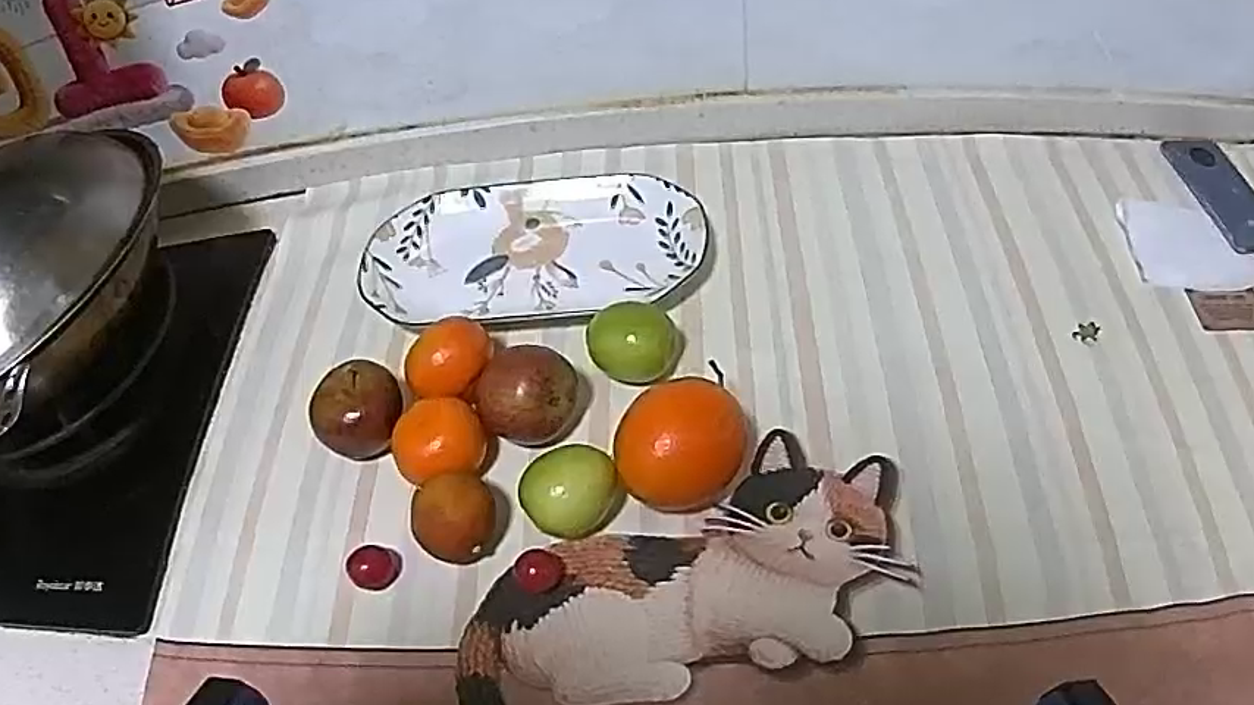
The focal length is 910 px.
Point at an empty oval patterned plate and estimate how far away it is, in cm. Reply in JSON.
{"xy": [538, 250], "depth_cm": 72.6}
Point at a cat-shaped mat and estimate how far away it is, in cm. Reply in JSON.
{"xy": [673, 602], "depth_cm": 53.9}
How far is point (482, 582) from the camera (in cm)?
55.8
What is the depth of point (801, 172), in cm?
77.0
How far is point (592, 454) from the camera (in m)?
0.56
